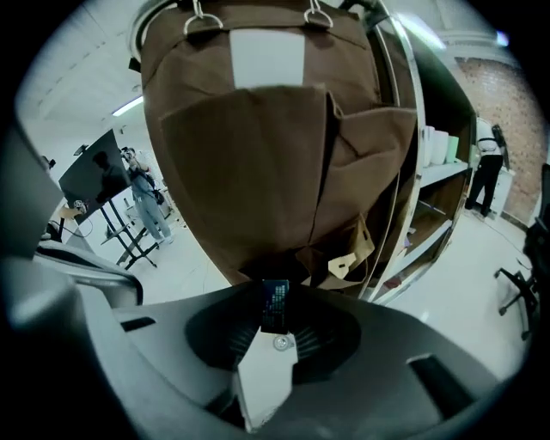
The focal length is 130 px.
The distance between the lens and the surface at x=219, y=127 is 2.2 inches.
Depth-wise, of the surface at x=253, y=218 and the surface at x=313, y=179, the nearer is the surface at x=313, y=179.
The camera's distance to the surface at x=201, y=272 is greater than its distance to the surface at x=335, y=159 by 45.8 inches.
Relative to the camera, the surface at x=300, y=183 sits at a depth of 3.7 inches.
